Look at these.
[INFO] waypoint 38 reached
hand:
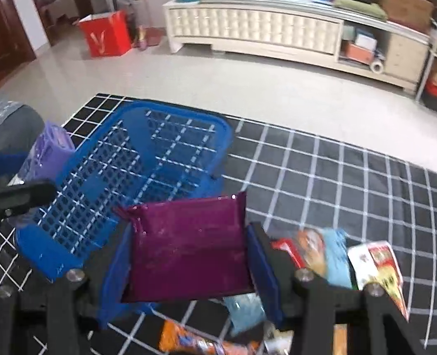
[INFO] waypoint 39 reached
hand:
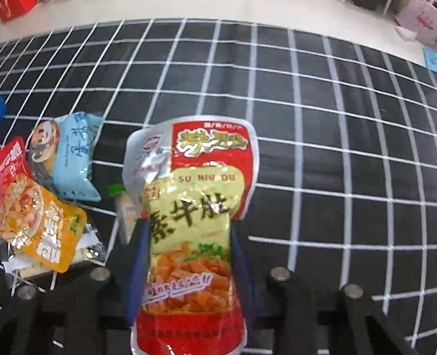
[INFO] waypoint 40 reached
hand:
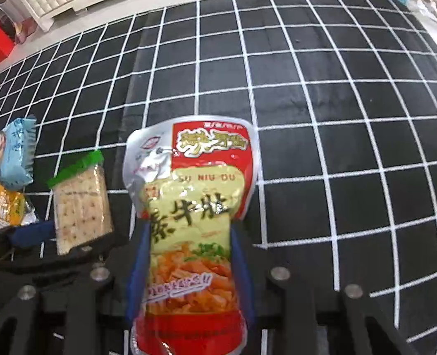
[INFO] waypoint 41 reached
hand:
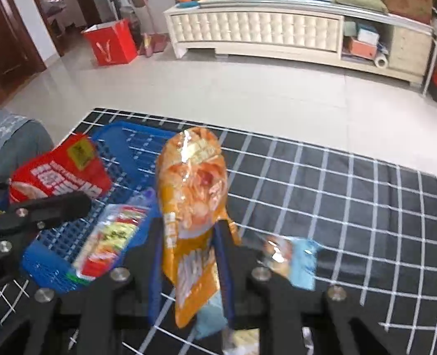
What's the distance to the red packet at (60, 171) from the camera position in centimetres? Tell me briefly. Estimated at 11.9 centimeters.
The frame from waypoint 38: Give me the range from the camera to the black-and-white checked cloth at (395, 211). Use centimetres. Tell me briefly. Depth: 33.4 centimeters.
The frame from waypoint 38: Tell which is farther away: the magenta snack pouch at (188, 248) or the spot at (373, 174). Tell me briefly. Looks like the spot at (373, 174).
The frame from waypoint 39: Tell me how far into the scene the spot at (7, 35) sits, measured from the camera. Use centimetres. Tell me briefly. 106.7 centimeters from the camera.
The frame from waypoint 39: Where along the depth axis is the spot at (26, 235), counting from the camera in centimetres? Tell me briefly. 16.1 centimeters from the camera.
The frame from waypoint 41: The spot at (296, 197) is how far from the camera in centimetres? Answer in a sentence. I'd say 37.7 centimeters.
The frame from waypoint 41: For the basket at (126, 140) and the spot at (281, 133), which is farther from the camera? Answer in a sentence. The farther one is the spot at (281, 133).
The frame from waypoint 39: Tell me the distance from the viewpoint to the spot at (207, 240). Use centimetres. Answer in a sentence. I'd say 10.7 centimeters.
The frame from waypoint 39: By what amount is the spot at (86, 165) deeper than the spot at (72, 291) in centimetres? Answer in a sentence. The gap is 13.3 centimeters.
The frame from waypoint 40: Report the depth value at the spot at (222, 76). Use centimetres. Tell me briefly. Looks like 23.8 centimeters.
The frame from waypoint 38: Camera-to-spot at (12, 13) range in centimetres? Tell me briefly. Somewhere near 153.3 centimeters.
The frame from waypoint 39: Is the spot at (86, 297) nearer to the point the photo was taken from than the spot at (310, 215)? Yep
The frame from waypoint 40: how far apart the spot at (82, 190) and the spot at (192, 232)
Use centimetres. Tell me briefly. Around 13.6 centimeters.
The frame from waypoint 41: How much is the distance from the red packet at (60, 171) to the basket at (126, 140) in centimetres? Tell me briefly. About 26.5 centimeters.
